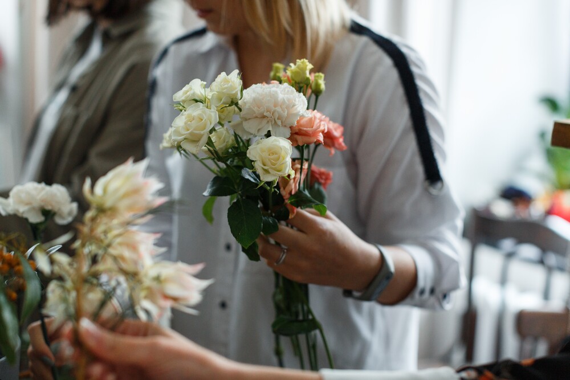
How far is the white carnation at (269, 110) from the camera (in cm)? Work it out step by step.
Edges: (239, 104), (307, 104)
Physical span ≈ 6.4 cm
Apparent span = 307 − 239 = 68 px
Focal length ≈ 550 px
Depth = focal length × physical span ÷ apparent span = 550 × 6.4 ÷ 68 = 51.8 cm
